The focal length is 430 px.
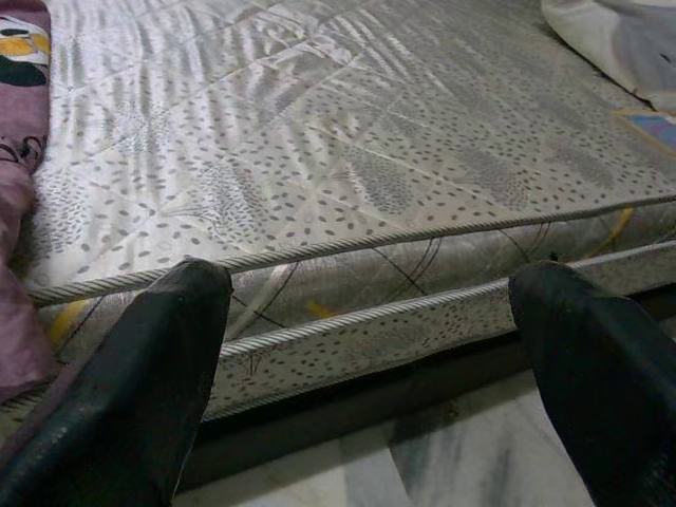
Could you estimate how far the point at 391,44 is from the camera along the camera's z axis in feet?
2.355

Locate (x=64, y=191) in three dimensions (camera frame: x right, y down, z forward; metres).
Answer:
(-0.232, -0.048, 0.364)

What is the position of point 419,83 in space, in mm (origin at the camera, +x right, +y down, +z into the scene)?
(119, -243, 636)

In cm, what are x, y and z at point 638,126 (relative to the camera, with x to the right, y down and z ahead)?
(48.1, -19.7, 69.2)

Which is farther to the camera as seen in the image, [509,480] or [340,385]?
[509,480]

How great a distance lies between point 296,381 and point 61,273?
24.2 centimetres

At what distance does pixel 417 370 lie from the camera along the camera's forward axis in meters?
0.562

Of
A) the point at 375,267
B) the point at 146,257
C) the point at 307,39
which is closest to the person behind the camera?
the point at 146,257

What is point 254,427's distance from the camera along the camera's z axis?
48.8 cm

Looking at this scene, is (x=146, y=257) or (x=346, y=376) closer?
(x=146, y=257)

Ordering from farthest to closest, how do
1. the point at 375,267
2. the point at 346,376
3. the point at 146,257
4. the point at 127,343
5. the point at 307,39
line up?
the point at 307,39, the point at 346,376, the point at 375,267, the point at 146,257, the point at 127,343

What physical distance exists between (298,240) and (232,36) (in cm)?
40.8

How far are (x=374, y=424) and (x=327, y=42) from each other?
2.031 ft

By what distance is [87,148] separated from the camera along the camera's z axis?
0.406 m

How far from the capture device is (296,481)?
0.640 metres

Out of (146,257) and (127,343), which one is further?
(146,257)

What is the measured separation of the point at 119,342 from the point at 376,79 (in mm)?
616

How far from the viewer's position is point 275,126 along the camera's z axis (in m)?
0.487

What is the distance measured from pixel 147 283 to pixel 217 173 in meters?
0.138

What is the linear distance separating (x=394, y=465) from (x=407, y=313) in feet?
1.246

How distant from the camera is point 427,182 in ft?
1.543

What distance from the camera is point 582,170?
557 millimetres

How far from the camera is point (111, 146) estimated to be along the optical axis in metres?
0.415
